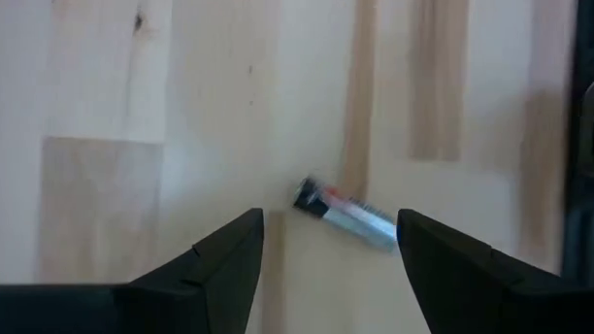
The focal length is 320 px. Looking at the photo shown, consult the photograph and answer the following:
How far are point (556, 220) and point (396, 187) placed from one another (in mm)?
87

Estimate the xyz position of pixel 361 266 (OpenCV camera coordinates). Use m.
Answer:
(0.030, 0.047, 0.147)

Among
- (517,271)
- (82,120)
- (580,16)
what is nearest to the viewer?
(517,271)

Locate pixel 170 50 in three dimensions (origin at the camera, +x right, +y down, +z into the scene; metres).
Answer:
(-0.056, -0.051, 0.139)

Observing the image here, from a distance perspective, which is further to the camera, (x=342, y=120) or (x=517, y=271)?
(x=342, y=120)

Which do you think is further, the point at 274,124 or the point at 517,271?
the point at 274,124

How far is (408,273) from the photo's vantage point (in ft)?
0.317

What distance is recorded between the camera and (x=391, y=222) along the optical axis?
14.4cm

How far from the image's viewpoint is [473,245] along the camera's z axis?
7.3 centimetres

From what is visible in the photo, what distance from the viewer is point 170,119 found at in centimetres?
13.9

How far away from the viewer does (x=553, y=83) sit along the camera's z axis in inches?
6.10

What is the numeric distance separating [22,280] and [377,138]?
6.53 inches

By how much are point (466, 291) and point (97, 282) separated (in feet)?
0.470

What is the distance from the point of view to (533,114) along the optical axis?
0.154m

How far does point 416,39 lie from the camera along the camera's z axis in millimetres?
148

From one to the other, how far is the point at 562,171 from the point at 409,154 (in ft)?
0.271

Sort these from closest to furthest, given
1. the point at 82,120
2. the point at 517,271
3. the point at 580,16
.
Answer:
the point at 517,271 → the point at 82,120 → the point at 580,16

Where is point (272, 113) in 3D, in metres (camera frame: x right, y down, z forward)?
(-0.011, -0.024, 0.143)

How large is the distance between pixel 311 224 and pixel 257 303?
0.043 metres

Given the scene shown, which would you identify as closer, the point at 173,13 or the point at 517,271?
the point at 517,271

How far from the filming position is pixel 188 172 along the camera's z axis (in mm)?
140

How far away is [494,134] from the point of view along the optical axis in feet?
0.500
